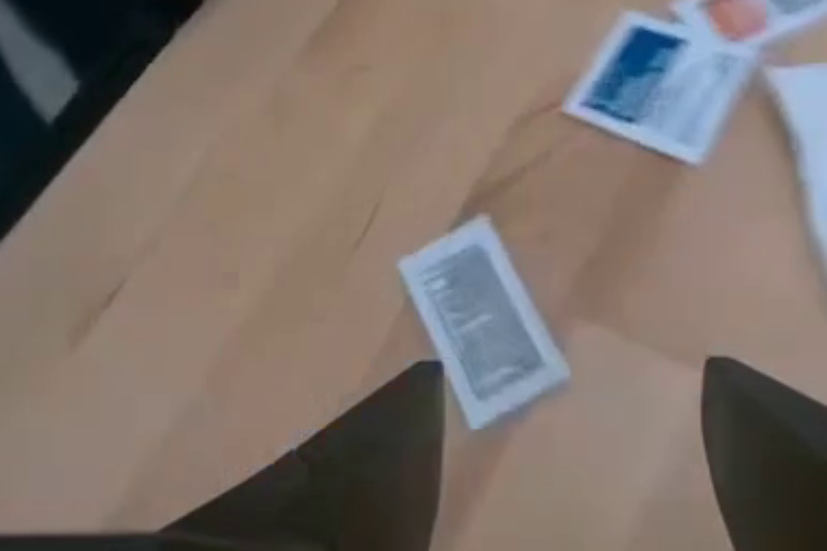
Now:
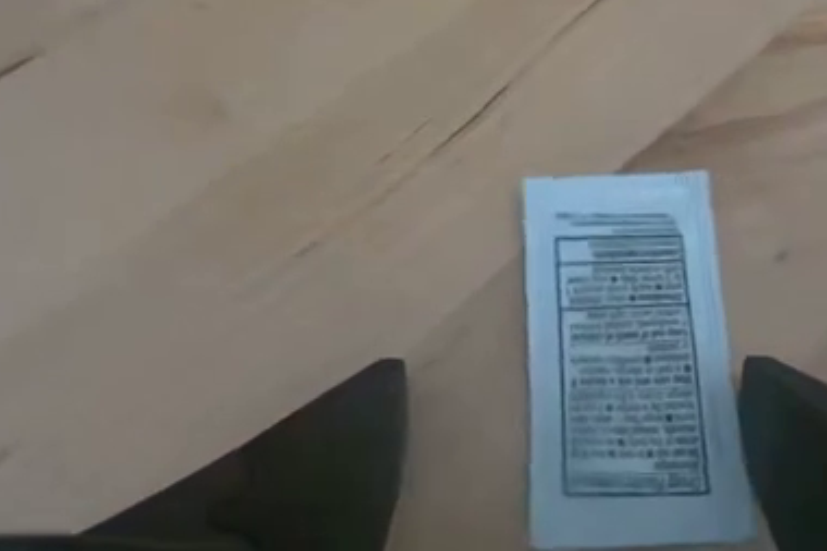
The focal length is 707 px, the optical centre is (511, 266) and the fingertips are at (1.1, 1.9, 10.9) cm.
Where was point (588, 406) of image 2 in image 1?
[473, 354]
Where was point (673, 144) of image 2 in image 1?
[473, 203]
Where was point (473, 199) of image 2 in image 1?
[373, 280]
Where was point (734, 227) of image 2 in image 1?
[511, 235]
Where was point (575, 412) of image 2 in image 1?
[468, 360]
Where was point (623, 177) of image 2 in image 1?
[448, 235]
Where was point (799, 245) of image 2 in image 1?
[549, 230]
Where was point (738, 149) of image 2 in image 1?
[506, 192]
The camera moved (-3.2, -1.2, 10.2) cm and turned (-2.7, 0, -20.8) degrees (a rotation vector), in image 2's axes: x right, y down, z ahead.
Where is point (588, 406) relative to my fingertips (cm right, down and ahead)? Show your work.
Same point in image 1: (473, 354)
Lens distortion: small
With the camera's turn undone = (473, 354) rotated by (2.7, 0, 20.8) degrees = (450, 302)
Disparity in x = 450 − 588 = -138 px
Pixels from centre = 450 − 511 = -61 px
Depth = (focal length × move right − pixels from centre × move ahead) / disparity = (707 × (-3.2) − (-61) × 10.2) / (-138) = (-2262.4 − (-622.2)) / (-138) = -1640.2 / (-138) = 11.9 cm
Right of the camera = (x − centre x) × depth / focal length = (588 − 511) × 11.9 / 707 = 1.3 cm
Down from the camera = (y − centre y) × depth / focal length = (406 − 266) × 11.9 / 707 = 2.4 cm
Offset = (right, down, depth) − fingertips = (1.3, 2.4, 11.9) − (1.1, 1.9, 10.9) = (0.2, 0.5, 1.0) cm
Between the fingers? maybe
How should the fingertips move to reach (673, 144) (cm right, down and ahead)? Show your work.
Same point in image 1: (473, 203)
Lens distortion: small
With the camera's turn undone = (473, 203) rotated by (2.7, 0, 20.8) degrees = (504, 161)
Disparity in x = 504 − 673 = -169 px
Pixels from centre = 504 − 511 = -7 px
Depth = (focal length × move right − pixels from centre × move ahead) / disparity = (707 × (-3.2) − (-7) × 10.2) / (-169) = (-2262.4 − (-71.4)) / (-169) = -2191 / (-169) = 13.0 cm
Right of the camera = (x − centre x) × depth / focal length = (673 − 511) × 13.0 / 707 = 3.0 cm
Down from the camera = (y − centre y) × depth / focal length = (144 − 266) × 13.0 / 707 = -2.2 cm
Offset = (right, down, depth) − fingertips = (3.0, -2.2, 13.0) − (1.1, 1.9, 10.9) = (1.9, -4.1, 2.1) cm
Between the fingers? no
